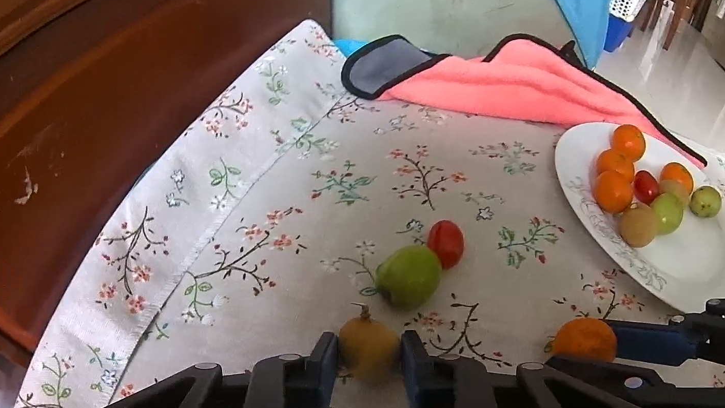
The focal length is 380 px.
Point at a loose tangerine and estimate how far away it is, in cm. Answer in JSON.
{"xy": [583, 339], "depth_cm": 15.0}
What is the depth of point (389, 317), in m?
0.187
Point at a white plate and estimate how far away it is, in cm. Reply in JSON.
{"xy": [680, 273], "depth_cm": 20.4}
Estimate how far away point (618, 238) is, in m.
0.213
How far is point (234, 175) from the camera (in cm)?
24.2
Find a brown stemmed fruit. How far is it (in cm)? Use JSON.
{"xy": [369, 346], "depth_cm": 14.7}
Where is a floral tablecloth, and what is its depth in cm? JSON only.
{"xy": [249, 201], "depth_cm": 23.5}
